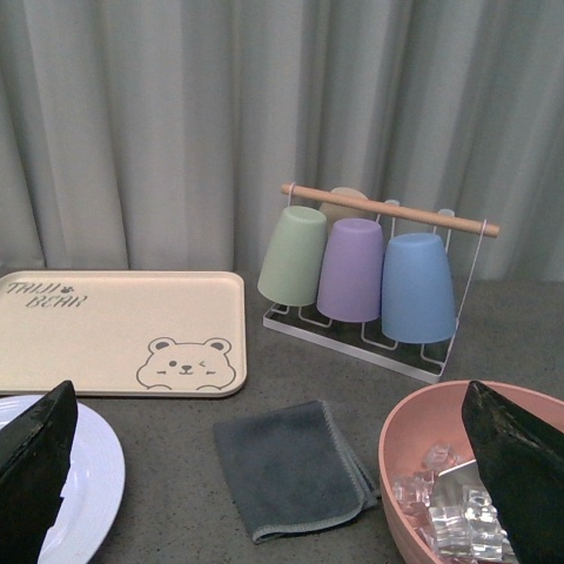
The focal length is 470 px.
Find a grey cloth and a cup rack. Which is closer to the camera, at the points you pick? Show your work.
Grey cloth: pixel (297, 469), depth ≈ 42.7 cm
Cup rack: pixel (385, 209), depth ≈ 54.9 cm
Depths: 42.7 < 54.9
Answer: grey cloth
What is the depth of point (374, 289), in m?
0.531
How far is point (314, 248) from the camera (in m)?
0.550
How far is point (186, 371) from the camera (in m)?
0.560
